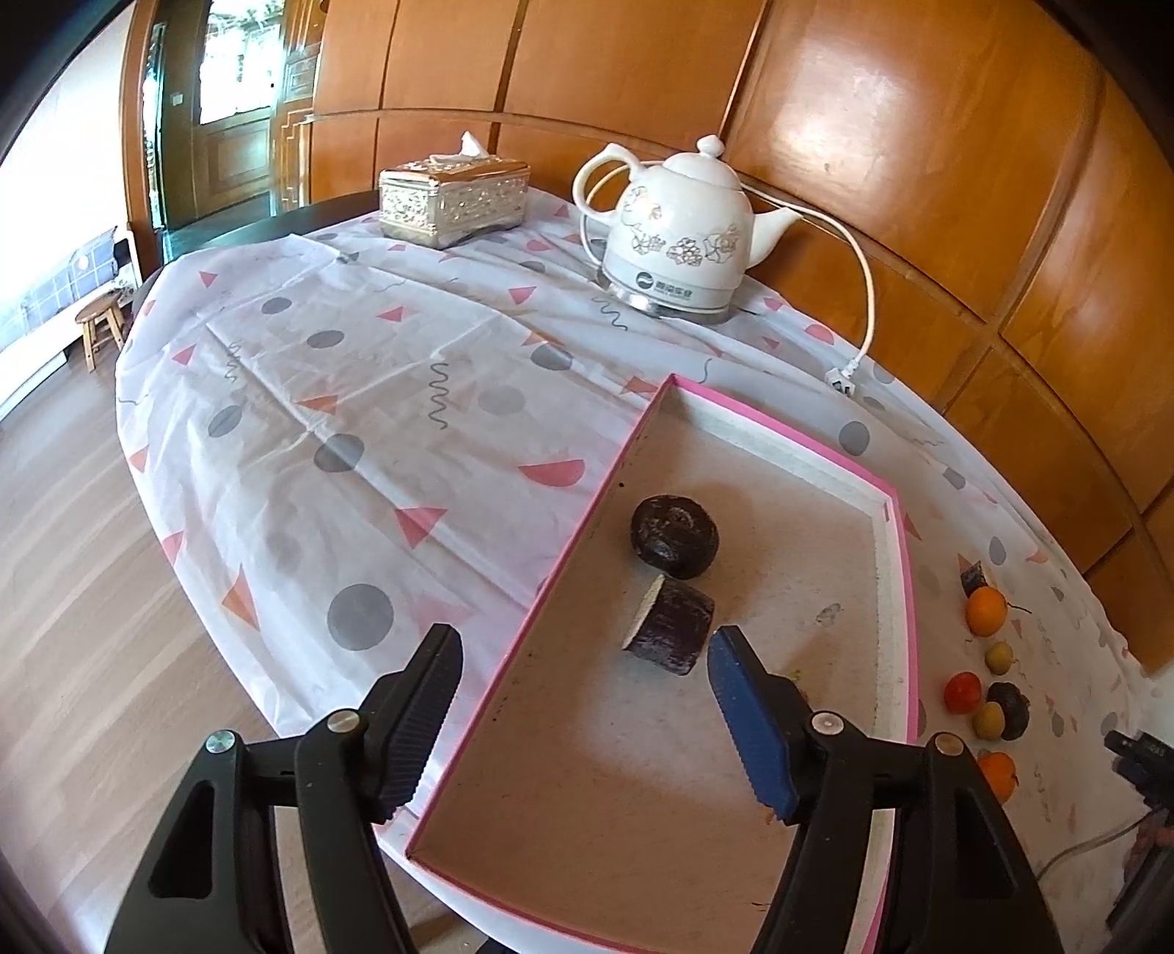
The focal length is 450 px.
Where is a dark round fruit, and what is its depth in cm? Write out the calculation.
Pixel: (674, 534)
Opposite edges: (633, 513), (715, 554)
Size in the image = sqrt((715 - 633)^2 + (554 - 513)^2) = 92 px
Actual size ≈ 4.5 cm
Depth = focal length * actual size / size in the image = 450 * 4.5 / 92 = 22.0 cm
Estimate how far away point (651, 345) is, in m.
0.356
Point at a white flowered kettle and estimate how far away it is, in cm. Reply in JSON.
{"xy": [687, 233], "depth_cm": 35.9}
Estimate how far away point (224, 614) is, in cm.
17.7
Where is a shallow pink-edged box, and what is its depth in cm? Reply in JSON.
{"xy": [593, 806], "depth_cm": 14.6}
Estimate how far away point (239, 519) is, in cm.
19.4
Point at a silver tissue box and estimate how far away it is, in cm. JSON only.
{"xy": [438, 200], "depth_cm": 40.5}
